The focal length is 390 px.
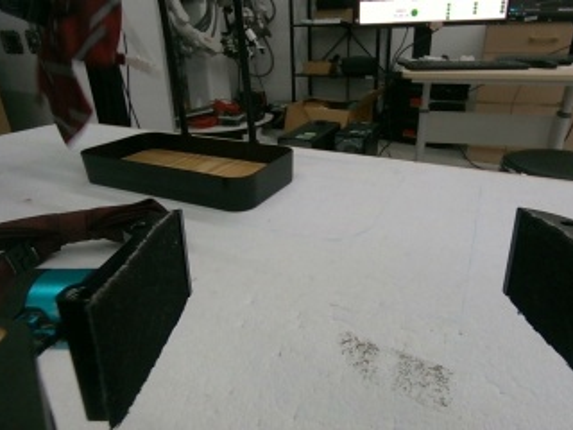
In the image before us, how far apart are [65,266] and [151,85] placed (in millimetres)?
2128

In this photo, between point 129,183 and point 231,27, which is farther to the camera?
point 231,27

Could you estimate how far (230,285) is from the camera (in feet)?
0.761

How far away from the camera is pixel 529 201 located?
12.74 inches

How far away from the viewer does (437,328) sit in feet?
0.625

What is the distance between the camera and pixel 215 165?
40.6 cm

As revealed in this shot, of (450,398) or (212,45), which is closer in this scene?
(450,398)

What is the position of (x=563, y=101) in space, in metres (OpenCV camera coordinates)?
(1.158, -0.476, 1.557)

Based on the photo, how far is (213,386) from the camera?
167 millimetres

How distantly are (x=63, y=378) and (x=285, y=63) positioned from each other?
11.180ft

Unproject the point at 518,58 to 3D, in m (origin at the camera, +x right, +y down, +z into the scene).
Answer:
(0.922, -0.623, 1.489)

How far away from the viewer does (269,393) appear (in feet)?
0.532

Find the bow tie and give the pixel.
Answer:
[42,235]

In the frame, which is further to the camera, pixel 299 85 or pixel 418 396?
pixel 299 85

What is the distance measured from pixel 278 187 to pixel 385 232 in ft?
0.379

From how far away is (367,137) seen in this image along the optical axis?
182.0cm

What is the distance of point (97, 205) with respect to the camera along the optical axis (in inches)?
13.69

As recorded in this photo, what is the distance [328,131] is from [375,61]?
4.512 feet
